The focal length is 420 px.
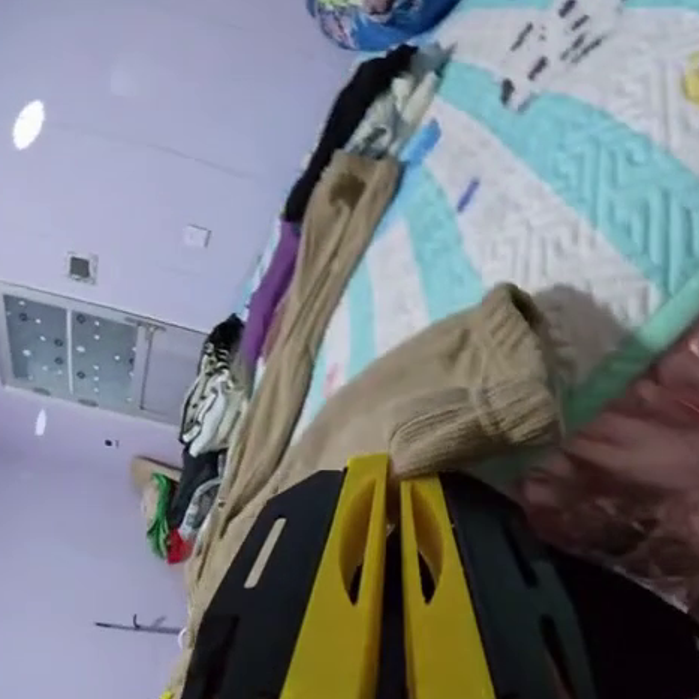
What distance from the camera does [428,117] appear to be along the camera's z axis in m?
0.550

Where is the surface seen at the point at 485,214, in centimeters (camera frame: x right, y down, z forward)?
(9.9, -10.5, 30.7)

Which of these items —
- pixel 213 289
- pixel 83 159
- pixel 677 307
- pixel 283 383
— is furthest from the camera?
pixel 213 289

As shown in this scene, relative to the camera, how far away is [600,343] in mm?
212

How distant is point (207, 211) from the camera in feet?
5.991

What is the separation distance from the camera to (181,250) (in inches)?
76.10

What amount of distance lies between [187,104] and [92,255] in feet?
2.814

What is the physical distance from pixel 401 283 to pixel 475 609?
0.371 meters

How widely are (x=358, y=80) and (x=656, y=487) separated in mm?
675

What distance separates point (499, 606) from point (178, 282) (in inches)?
86.61

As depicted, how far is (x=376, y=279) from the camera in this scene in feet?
1.609

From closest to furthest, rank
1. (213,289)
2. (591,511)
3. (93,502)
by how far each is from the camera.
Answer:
1. (591,511)
2. (213,289)
3. (93,502)

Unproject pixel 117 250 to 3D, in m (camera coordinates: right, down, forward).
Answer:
(-1.104, -0.519, 1.895)

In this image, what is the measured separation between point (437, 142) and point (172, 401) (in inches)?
98.98

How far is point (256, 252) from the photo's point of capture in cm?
197.4

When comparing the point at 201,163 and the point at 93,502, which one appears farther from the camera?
the point at 93,502

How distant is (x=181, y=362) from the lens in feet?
7.841

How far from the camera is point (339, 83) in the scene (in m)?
1.520

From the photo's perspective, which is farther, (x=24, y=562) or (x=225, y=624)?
(x=24, y=562)

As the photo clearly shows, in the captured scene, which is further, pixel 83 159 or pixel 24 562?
pixel 24 562

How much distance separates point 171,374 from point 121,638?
1803 millimetres

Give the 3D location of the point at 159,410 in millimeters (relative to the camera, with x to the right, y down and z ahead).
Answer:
(-1259, 351, 2634)

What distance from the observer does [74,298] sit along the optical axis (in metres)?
2.029
